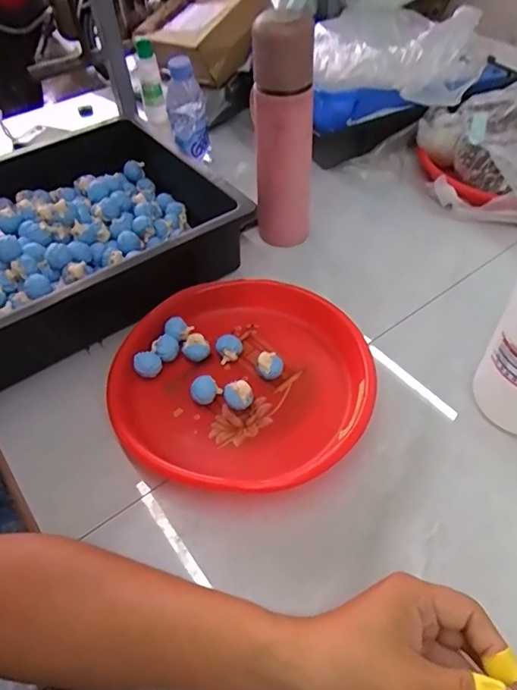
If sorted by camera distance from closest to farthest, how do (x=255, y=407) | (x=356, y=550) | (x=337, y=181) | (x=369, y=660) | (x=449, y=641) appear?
1. (x=369, y=660)
2. (x=449, y=641)
3. (x=356, y=550)
4. (x=255, y=407)
5. (x=337, y=181)

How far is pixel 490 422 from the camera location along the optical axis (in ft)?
1.526

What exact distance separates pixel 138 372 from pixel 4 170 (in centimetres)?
34.3

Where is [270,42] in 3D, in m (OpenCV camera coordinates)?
(0.011, -0.293, 0.485)

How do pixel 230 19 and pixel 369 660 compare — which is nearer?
pixel 369 660

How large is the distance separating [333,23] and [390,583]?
81.0cm

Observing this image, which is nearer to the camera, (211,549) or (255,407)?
(211,549)

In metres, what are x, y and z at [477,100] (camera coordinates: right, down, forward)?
(0.310, -0.346, 0.708)

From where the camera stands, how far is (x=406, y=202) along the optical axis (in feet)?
2.373

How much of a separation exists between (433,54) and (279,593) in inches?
25.63

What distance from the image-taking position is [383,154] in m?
0.761

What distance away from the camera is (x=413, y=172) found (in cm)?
75.0

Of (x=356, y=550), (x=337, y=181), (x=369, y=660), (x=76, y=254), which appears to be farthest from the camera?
(x=337, y=181)

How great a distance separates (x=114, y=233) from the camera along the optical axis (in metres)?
0.611

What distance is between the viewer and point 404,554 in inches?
15.98

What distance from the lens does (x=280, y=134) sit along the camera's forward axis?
546 mm

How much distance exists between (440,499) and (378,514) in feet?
0.179

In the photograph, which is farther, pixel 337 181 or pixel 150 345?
pixel 337 181

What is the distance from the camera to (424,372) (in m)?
0.516

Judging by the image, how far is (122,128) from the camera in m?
0.706

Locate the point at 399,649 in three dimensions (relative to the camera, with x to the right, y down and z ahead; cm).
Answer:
(8.1, 17.6, 29.0)

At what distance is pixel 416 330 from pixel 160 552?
0.350 meters

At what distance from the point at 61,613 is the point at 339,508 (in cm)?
22.7
